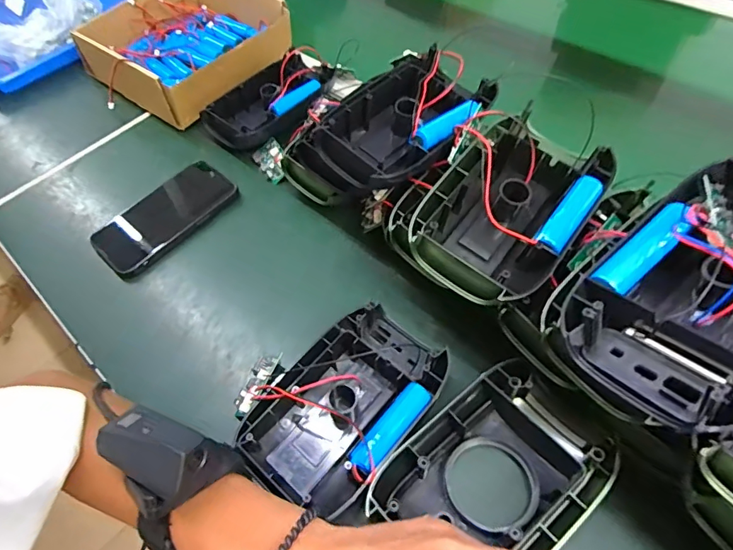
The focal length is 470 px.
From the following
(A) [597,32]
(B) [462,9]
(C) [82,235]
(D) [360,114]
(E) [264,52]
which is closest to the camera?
(D) [360,114]

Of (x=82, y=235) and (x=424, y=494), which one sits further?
(x=82, y=235)

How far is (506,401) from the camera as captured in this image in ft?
1.136

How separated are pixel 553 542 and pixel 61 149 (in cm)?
64.3

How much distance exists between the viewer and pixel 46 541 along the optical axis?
35.52 inches

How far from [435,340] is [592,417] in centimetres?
11.9

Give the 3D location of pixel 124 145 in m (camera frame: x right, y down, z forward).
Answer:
(-0.292, -0.156, 0.538)

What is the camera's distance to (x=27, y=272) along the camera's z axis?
454 mm

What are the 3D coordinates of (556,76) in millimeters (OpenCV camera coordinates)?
(369, -390, 950)

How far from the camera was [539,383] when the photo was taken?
0.356 m

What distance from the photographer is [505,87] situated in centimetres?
102.4

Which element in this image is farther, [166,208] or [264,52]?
[264,52]

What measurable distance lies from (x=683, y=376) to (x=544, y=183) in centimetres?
17.6

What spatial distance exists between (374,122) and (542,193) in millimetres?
158

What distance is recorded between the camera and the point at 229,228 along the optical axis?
470 mm

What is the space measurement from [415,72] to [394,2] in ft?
2.782

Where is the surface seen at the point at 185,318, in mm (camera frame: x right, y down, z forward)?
(-163, 39, 406)

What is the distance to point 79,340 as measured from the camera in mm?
395

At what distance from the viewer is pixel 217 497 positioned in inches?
10.37

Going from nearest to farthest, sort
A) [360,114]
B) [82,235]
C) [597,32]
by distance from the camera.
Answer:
[360,114]
[82,235]
[597,32]

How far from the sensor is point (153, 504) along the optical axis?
24.1 cm

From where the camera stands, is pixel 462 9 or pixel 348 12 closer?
pixel 462 9

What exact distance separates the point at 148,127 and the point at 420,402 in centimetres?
46.5
